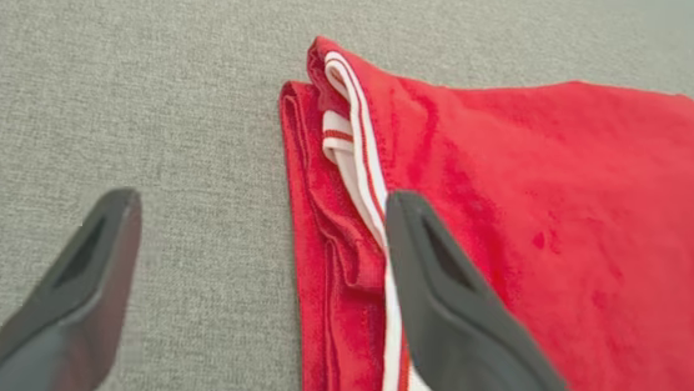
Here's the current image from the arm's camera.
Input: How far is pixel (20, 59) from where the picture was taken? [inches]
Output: About 8.4 inches.
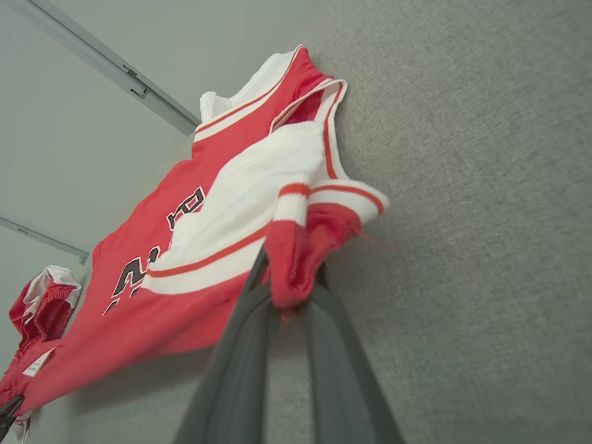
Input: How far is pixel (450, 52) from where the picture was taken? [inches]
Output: About 6.4 inches.
